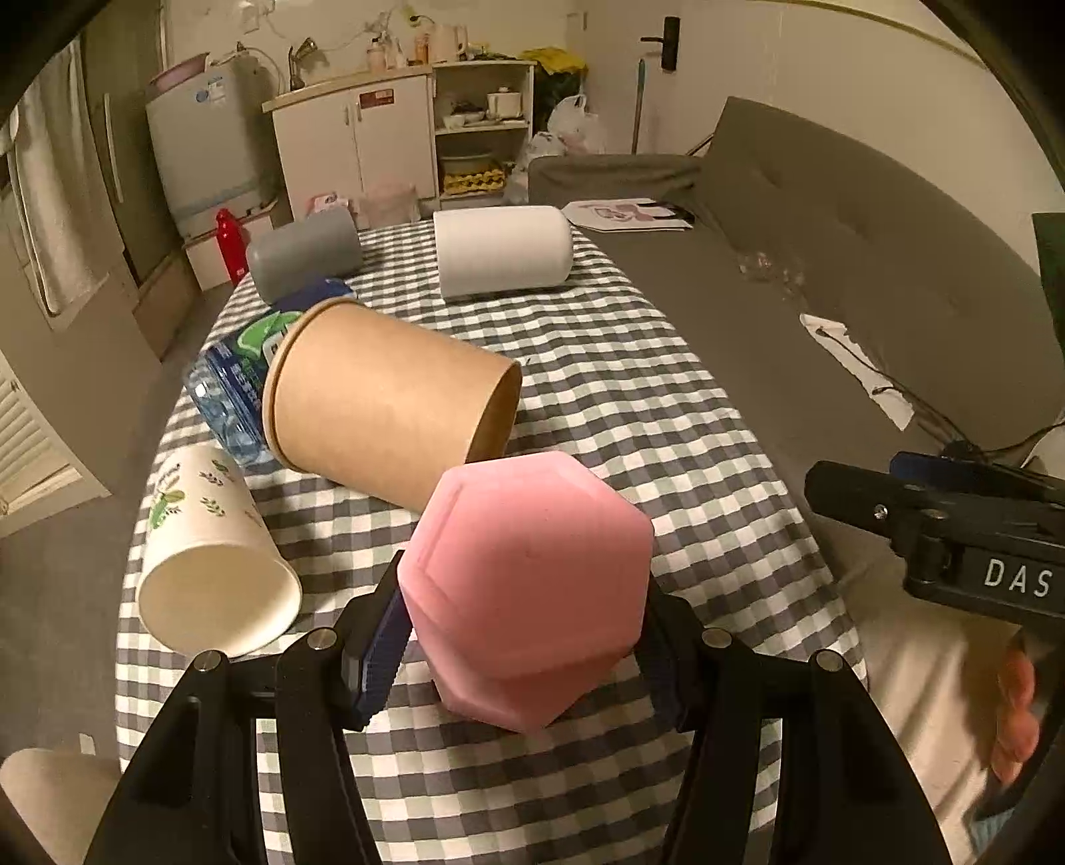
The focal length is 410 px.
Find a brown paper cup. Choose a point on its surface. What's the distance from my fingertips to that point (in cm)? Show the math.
Where the fingertips would meet: at (516, 562), depth ≈ 13.1 cm
Brown paper cup: at (387, 413), depth ≈ 13.7 cm
Ahead = object depth - fingertip depth = 13.7 - 13.1 = 0.6 cm
Right of the fingertips ≈ -4.5 cm
Down from the fingertips ≈ -4.9 cm
Straight-line distance = √(ahead² + right² + down²) = √(0.6² + (-4.5)² + (-4.9)²) = 6.7 cm
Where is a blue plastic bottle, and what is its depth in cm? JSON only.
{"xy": [247, 373], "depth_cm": 16.8}
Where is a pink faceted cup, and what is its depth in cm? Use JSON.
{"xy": [533, 586], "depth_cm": 7.5}
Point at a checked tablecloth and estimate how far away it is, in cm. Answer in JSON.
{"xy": [633, 400], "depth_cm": 23.1}
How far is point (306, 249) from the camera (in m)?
0.288
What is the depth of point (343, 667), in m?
0.069
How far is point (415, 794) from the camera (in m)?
0.109
